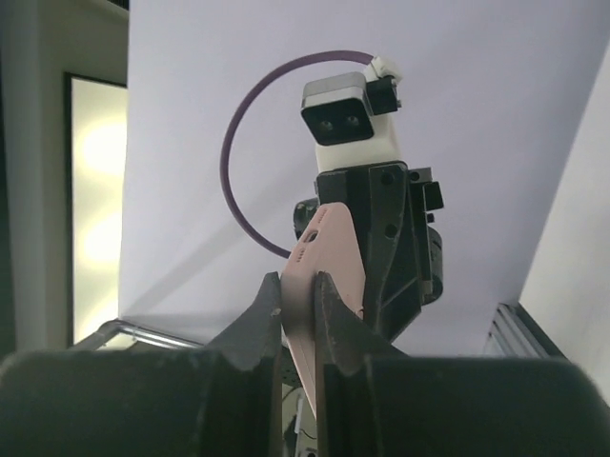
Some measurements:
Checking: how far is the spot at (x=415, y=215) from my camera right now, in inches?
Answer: 9.5 in
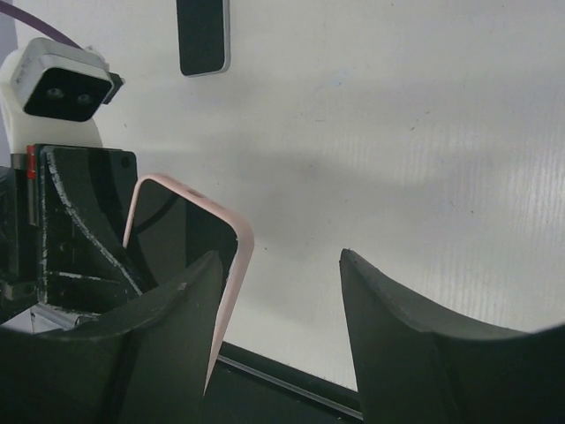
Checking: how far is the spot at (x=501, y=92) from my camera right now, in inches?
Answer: 9.8 in
